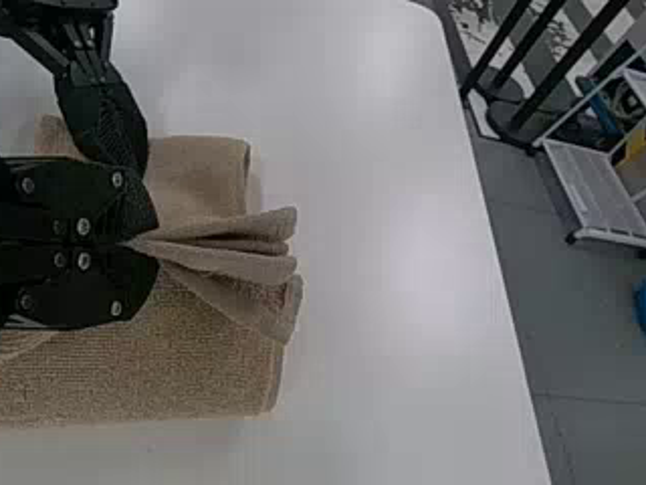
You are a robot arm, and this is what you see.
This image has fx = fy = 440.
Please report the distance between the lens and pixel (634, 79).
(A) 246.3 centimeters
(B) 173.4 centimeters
(B) 173.4 centimeters
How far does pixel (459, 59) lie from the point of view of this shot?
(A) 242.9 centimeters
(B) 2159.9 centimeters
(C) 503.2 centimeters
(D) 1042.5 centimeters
(A) 242.9 centimeters
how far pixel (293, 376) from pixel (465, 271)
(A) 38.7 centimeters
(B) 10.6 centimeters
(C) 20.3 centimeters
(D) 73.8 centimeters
(C) 20.3 centimeters
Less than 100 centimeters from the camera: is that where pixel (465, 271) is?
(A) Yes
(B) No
(A) Yes
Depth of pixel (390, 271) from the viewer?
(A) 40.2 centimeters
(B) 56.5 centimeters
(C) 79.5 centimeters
(A) 40.2 centimeters
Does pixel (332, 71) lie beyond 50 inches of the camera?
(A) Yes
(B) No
(B) No
